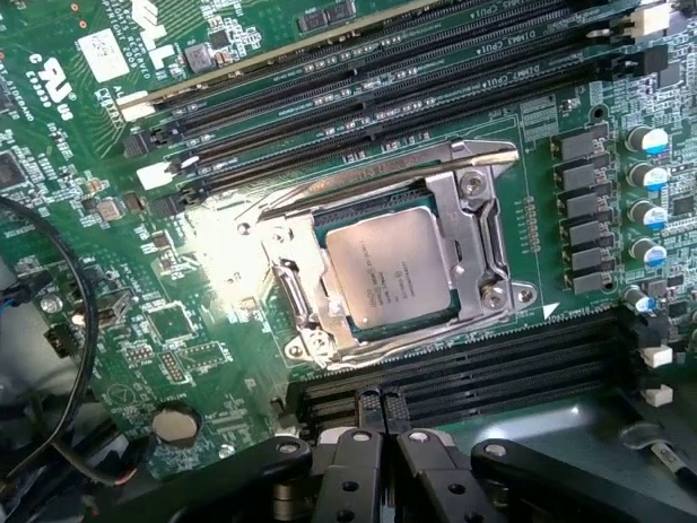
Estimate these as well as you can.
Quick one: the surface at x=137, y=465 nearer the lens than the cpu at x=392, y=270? no
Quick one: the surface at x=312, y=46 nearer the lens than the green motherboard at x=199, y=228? yes
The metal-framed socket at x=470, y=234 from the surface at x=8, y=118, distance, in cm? 16.3 centimetres
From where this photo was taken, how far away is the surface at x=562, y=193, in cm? 15.6 centimetres
